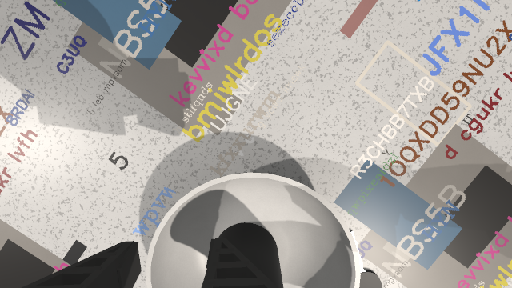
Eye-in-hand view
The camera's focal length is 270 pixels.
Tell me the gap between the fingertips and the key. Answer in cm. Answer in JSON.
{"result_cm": 15.6}
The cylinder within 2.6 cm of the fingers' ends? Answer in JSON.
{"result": false}
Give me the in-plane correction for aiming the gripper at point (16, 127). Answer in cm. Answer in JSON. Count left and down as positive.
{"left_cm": 13.4, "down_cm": -3.2}
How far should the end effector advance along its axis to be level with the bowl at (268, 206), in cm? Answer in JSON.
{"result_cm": 7.9}
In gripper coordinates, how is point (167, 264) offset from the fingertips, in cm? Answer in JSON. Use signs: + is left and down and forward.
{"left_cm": 2.4, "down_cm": 5.3, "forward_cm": 5.9}
